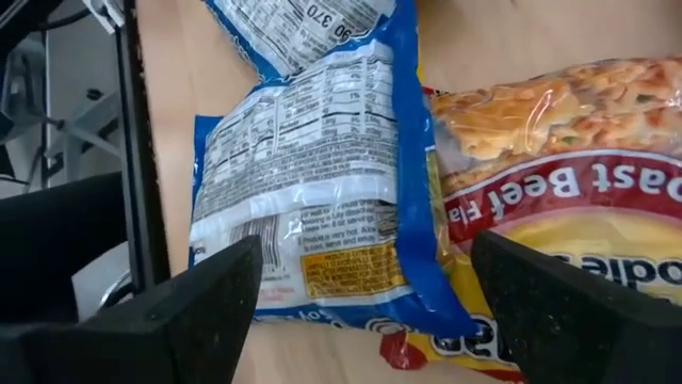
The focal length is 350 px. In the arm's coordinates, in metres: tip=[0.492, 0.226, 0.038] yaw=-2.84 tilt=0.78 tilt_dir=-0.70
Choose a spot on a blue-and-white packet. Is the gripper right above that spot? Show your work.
Blue-and-white packet: at (319, 203)
Spot straight below the gripper: (374, 252)
Offset right in the image ≈ -0.015 m
Offset up in the image ≈ 0.015 m
Image right, in the arm's axes = (cos(yaw), sin(yaw)) = (cos(-2.84), sin(-2.84)) = (-0.955, -0.297)
Image up, in the arm's axes = (-sin(yaw), cos(yaw)) = (0.297, -0.955)
Move = offset right × image right + offset up × image up = -0.015 × (-0.955, -0.297) + 0.015 × (0.297, -0.955) = (0.019, -0.010) m
Goal = tip + move = (0.492, 0.226) + (0.019, -0.010) = (0.511, 0.216) m
Length of the move = √(0.019² + (-0.010)²) = 0.021 m
Lined up (within 0.02 m)? 0.021 ≥ 0.02, so no
